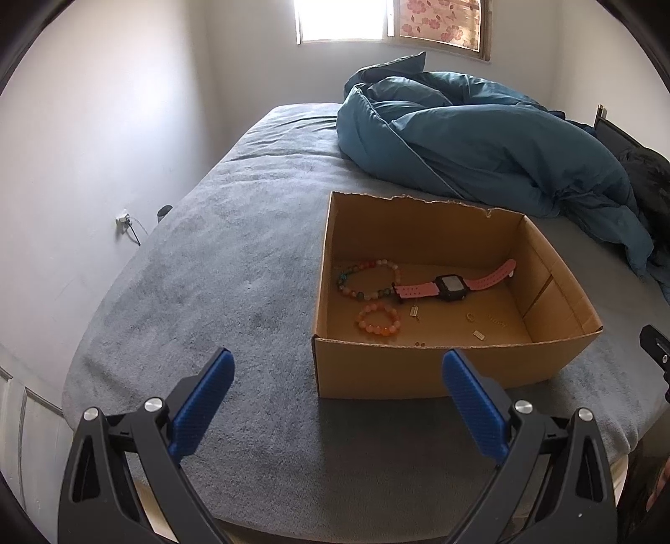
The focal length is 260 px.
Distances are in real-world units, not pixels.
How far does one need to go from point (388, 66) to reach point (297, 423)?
1.018 metres

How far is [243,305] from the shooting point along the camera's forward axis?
319 mm

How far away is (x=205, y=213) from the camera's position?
48.0 cm

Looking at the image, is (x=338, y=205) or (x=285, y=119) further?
(x=285, y=119)

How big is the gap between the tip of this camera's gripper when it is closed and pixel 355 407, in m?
0.139

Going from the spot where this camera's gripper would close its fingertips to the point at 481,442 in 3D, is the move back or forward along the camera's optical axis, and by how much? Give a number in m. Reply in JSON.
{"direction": "back", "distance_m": 0.065}

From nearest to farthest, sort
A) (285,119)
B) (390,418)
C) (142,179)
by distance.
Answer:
(390,418)
(285,119)
(142,179)

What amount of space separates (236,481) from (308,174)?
621 mm

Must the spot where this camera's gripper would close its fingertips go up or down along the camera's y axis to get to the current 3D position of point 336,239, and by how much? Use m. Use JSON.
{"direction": "up", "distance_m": 0.098}

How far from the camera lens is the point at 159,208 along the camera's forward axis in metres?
1.207

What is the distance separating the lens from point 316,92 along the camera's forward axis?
1487 mm

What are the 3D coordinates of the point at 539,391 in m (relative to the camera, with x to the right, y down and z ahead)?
(0.257, 0.135, 0.229)

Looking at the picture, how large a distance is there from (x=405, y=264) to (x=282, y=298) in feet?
0.624

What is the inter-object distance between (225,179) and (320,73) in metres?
1.444

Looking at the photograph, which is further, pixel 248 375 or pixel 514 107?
pixel 514 107

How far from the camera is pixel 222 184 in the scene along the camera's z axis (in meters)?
0.581

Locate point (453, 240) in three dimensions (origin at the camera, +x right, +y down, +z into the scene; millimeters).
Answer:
(174, -65, 352)

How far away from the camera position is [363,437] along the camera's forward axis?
0.216 meters

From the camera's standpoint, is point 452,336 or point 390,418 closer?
point 390,418

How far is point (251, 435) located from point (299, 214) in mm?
377

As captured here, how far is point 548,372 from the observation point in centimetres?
21.5

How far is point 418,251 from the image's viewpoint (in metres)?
0.371

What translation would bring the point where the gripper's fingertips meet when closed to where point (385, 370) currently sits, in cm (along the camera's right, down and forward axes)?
(3.9, 3.2, 6.1)

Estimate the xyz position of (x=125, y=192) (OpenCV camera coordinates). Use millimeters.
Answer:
(-1065, -469, 932)

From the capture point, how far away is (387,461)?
0.650 ft

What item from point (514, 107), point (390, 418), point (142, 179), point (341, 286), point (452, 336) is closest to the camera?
point (390, 418)

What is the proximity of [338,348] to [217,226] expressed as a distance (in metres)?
0.385
